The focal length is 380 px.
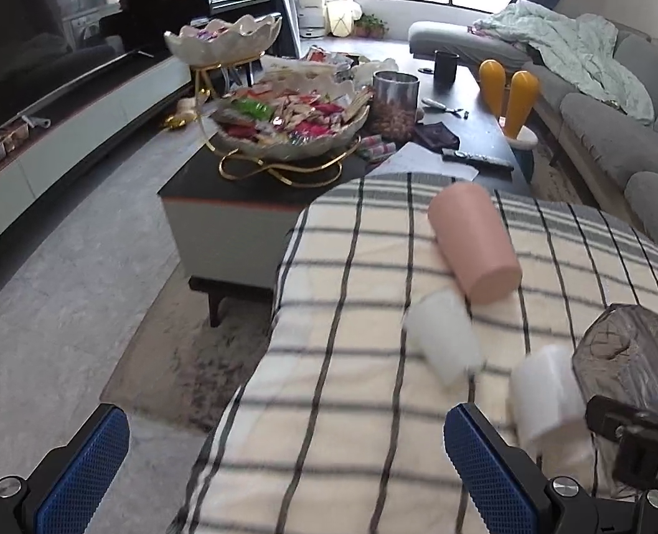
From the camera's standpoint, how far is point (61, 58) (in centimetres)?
135.5

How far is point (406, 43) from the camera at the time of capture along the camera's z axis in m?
3.807

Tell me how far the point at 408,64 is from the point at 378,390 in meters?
1.454

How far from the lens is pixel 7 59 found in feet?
3.333

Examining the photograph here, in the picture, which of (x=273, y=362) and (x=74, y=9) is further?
(x=74, y=9)

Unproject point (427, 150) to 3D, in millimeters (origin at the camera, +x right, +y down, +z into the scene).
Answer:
(207, -243, 755)

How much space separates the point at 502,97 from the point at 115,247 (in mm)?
1458

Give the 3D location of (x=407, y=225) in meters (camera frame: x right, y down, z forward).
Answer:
(0.090, -0.048, 0.431)

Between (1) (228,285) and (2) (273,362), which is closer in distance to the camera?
(2) (273,362)

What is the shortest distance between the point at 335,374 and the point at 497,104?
1282 mm

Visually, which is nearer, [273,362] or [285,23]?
[273,362]

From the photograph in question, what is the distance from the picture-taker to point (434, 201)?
0.379m

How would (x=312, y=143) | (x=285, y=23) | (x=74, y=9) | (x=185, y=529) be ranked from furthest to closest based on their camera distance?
(x=285, y=23)
(x=74, y=9)
(x=312, y=143)
(x=185, y=529)

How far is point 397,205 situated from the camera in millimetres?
459

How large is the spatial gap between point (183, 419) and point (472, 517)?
69.1 cm

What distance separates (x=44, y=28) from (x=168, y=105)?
872mm

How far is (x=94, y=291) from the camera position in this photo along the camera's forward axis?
3.316ft

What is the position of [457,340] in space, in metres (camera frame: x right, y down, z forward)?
(0.098, 0.054, 0.273)

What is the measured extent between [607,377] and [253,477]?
9.13 inches

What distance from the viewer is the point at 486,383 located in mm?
289

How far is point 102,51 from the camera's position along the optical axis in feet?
5.415

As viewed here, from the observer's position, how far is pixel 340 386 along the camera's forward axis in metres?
0.284

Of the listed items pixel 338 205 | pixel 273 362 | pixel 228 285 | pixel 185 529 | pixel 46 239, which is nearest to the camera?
pixel 185 529
